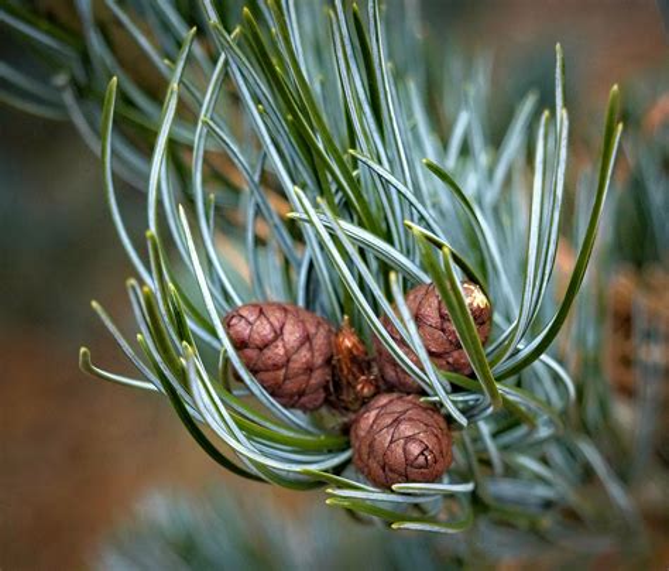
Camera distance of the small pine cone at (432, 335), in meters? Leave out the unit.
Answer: 0.211
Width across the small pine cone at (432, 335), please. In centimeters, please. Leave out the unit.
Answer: 1.6
